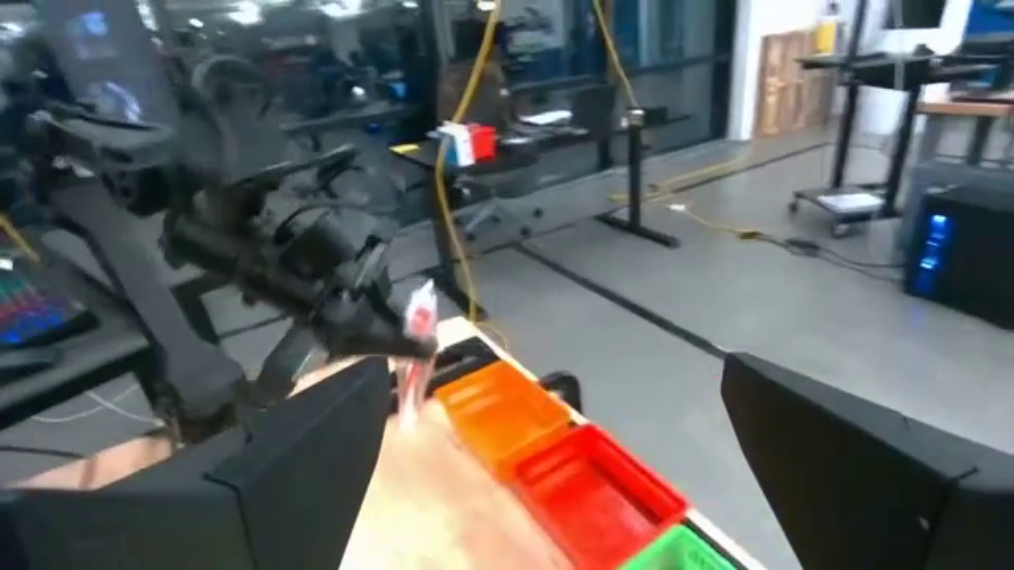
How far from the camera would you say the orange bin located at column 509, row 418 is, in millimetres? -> 652
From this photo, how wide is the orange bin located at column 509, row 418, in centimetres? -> 11.5
